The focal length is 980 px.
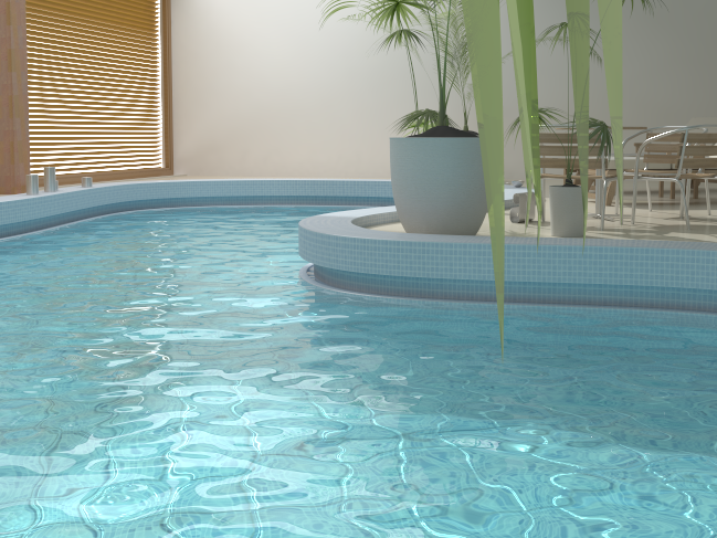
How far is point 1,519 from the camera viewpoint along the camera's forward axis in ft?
7.87

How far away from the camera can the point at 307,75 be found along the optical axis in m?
14.8

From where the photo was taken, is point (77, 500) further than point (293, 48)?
No

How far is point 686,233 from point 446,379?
11.3 feet

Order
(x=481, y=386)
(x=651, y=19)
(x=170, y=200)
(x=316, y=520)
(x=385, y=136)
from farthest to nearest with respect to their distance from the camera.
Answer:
(x=385, y=136) → (x=651, y=19) → (x=170, y=200) → (x=481, y=386) → (x=316, y=520)

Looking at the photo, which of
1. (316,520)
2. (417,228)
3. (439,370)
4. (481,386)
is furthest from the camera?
(417,228)

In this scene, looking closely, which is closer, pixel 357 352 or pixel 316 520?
pixel 316 520

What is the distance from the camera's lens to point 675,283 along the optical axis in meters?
5.07

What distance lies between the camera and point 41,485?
103 inches

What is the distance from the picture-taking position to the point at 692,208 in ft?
28.8

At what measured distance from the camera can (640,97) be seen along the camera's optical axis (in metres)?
13.6

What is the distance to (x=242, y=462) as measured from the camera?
281 centimetres

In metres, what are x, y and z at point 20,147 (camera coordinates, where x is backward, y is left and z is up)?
(-10.81, 3.75, 1.35)

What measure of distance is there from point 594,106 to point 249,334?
33.9 feet

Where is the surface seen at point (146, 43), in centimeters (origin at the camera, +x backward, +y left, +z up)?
(-1512, 331, 351)

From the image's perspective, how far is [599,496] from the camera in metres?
2.54

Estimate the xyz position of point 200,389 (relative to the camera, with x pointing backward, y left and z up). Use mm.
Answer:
(-3592, 574, -436)

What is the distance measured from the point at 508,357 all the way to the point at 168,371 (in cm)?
139

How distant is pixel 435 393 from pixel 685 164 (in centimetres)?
412

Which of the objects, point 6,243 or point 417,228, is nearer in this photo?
point 417,228

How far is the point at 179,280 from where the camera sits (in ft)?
20.5

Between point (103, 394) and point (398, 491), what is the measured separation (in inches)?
54.5

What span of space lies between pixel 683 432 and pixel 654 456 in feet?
0.91
